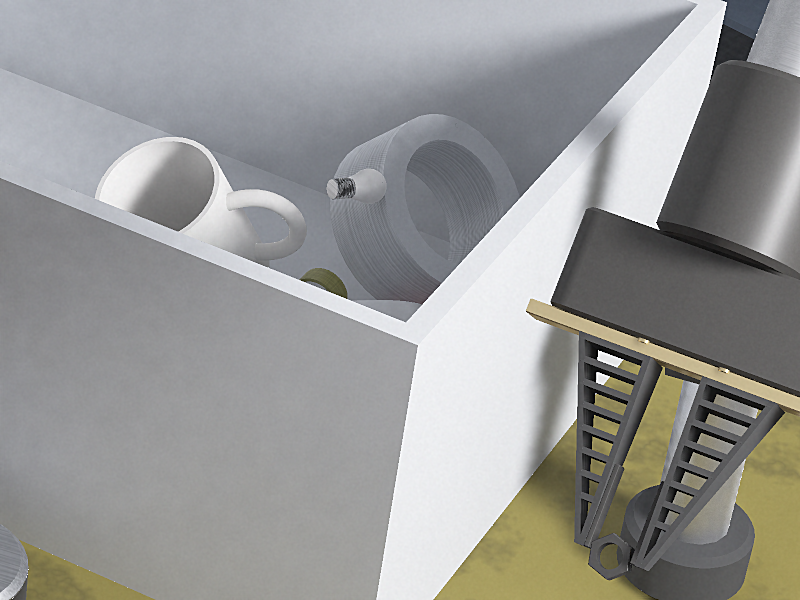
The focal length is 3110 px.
1. What's the distance to the bulb at (359, 187) from the camera position?
approximately 5.7 ft
2. How far apart, point to point, are the nut at (596, 551) and the bulb at (359, 187)?
approximately 1.8 ft
3. checking depth order, the spot at (407, 13) or the nut at (596, 551) nearer the camera?
the nut at (596, 551)
